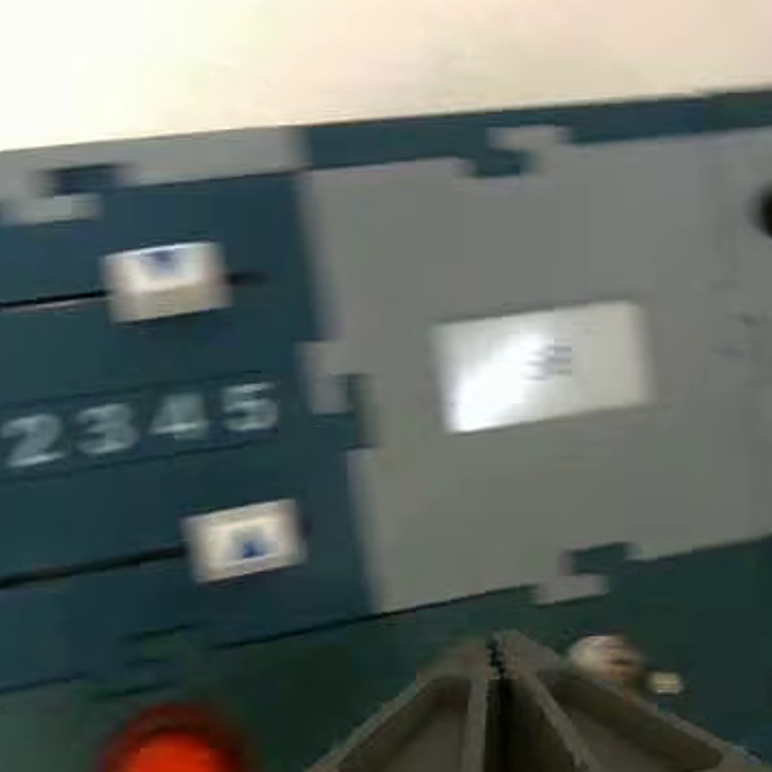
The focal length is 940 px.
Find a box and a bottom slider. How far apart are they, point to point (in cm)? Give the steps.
Box: at (535, 268), depth ~ 21.4 cm
Bottom slider: at (244, 544), depth ~ 19.7 cm
Difference across the image ~ 8.9 cm
Depth difference = 21.4 - 19.7 = 1.7 cm
Straight-line distance = sqrt(difference across the image**2 + depth difference**2) = sqrt(8.9**2 + 1.7**2) = 9.1 cm
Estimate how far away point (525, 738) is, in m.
0.11
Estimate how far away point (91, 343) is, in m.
0.19
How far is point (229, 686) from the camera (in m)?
0.20
